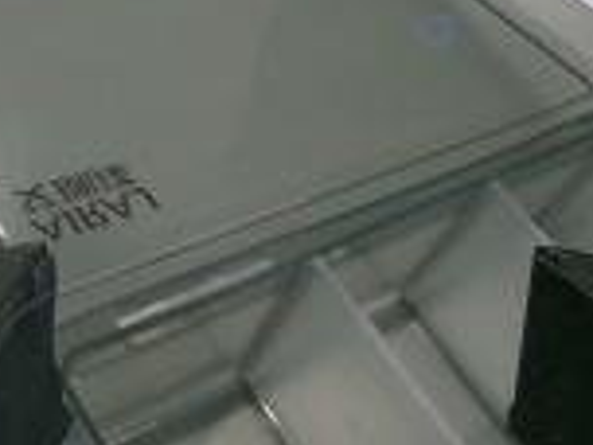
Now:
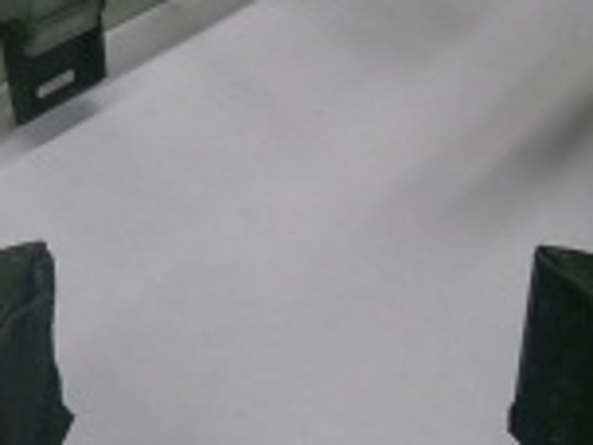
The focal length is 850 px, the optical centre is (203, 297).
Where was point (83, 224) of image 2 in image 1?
out of view
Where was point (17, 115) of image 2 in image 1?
out of view
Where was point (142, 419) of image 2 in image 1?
out of view
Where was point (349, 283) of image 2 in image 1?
out of view
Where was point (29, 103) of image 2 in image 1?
out of view
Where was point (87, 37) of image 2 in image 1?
out of view
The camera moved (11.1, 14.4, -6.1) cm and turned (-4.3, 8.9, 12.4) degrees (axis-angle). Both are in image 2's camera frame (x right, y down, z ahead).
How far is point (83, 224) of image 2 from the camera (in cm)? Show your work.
Same point in image 1: out of view, so can't triangulate
Estimated depth ≈ 19.0 cm
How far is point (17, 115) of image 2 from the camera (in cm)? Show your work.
Same point in image 1: out of view, so can't triangulate
Estimated depth ≈ 19.2 cm
